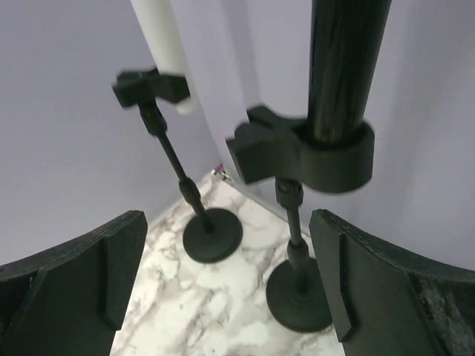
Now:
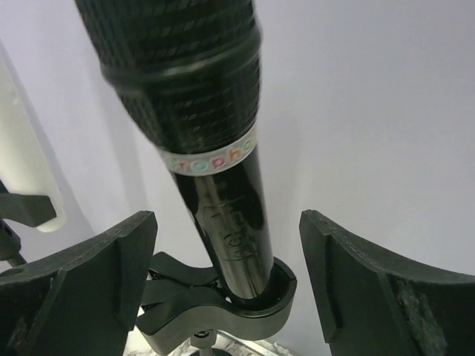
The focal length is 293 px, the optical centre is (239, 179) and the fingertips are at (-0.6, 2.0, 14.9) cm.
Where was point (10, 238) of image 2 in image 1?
[159, 119]
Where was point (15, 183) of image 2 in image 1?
[163, 63]
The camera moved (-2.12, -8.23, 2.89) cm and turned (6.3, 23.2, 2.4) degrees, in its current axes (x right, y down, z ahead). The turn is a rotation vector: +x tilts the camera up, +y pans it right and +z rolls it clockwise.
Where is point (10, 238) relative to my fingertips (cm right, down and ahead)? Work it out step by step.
Same point in image 1: (159, 119)
Lens distortion: small
Corrected for the turn = (159, 119) rotated by (-6.3, -23.2, -2.4) degrees = (7, 149)
Shift in y = 149 - 238 = -89 px
Pixels from centre = 149 - 179 = -30 px
Depth = (focal length * move down - pixels from centre * move ahead) / shift = (293 * (-8.23) - (-30) * 2.89) / (-89) = (-2411.39 - (-86.7)) / (-89) = -2324.69 / (-89) = 26.1 cm
Right of the camera: about -20.7 cm
Down from the camera: about 5.3 cm
Offset = (right, down, depth) - fingertips = (-20.7, 5.3, 26.1) - (-0.6, 2.0, 14.9) = (-20.1, 3.3, 11.2) cm
Between the fingers? no
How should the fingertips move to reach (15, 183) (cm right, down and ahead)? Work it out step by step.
Same point in image 1: (163, 63)
Lens distortion: small
Corrected for the turn = (163, 63) rotated by (-6.3, -23.2, -2.4) degrees = (14, 85)
Shift in y = 85 - 183 = -98 px
Pixels from centre = 85 - 179 = -94 px
Depth = (focal length * move down - pixels from centre * move ahead) / shift = (293 * (-8.23) - (-94) * 2.89) / (-98) = (-2411.39 - (-271.66)) / (-98) = -2139.73 / (-98) = 21.8 cm
Right of the camera: about -16.9 cm
Down from the camera: about 0.3 cm
Offset = (right, down, depth) - fingertips = (-16.9, 0.3, 21.8) - (-0.6, 2.0, 14.9) = (-16.3, -1.7, 6.9) cm
Between the fingers? no
